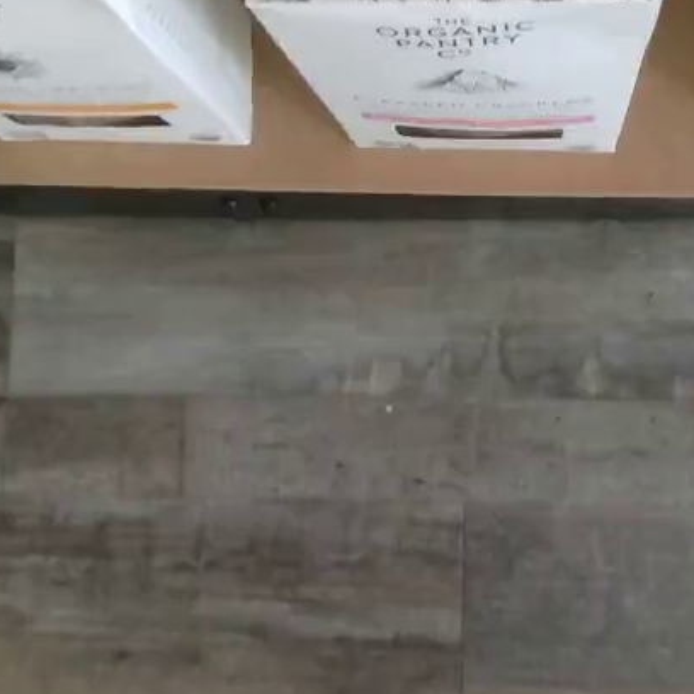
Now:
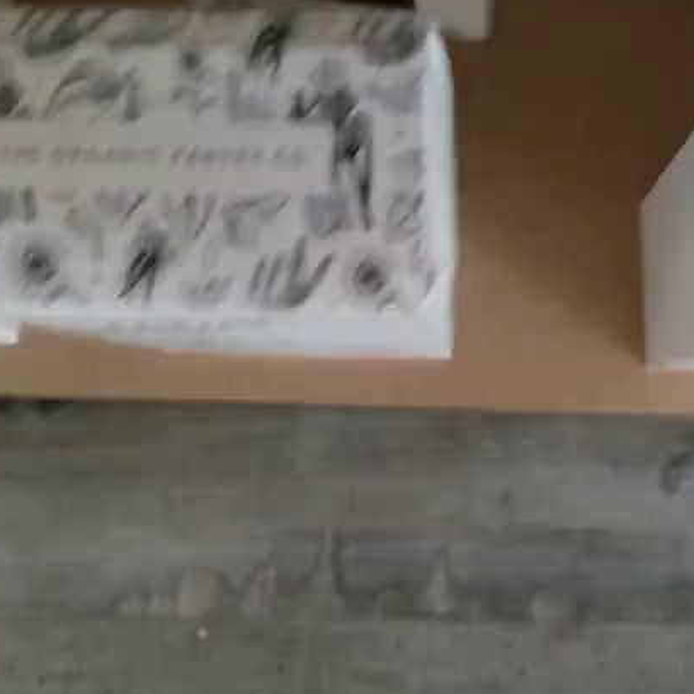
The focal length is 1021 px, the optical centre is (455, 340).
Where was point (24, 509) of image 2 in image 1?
[237, 306]
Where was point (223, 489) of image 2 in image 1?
[404, 289]
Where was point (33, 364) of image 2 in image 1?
[262, 162]
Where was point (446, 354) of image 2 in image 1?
[612, 148]
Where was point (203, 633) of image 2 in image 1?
[390, 409]
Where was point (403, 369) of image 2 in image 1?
[574, 161]
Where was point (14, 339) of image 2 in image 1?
[246, 140]
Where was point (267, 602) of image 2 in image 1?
[444, 384]
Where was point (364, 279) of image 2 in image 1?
out of view
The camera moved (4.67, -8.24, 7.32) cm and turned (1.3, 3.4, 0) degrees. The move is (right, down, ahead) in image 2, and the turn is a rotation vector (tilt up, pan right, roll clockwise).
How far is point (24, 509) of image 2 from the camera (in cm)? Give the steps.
Same point in image 1: (237, 306)
Lens distortion: small
With the camera's turn undone = (237, 306) rotated by (-1.3, -3.4, 0) degrees = (173, 329)
Parallax in y = 329 - 509 = -180 px
Pixels from centre = 329 - 340 = -11 px
Depth = (focal length * move down - pixels from centre * move ahead) / parallax = (1021 * (-8.24) - (-11) * 7.32) / (-180) = (-8413.04 - (-80.52)) / (-180) = -8332.52 / (-180) = 46.3 cm
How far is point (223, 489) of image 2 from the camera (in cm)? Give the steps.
Same point in image 1: (404, 289)
Lens distortion: small
With the camera's turn undone = (404, 289) rotated by (-1.3, -3.4, 0) degrees = (343, 312)
Parallax in y = 312 - 489 = -177 px
Pixels from centre = 312 - 340 = -28 px
Depth = (focal length * move down - pixels from centre * move ahead) / parallax = (1021 * (-8.24) - (-28) * 7.32) / (-177) = (-8413.04 - (-204.96)) / (-177) = -8208.08 / (-177) = 46.4 cm
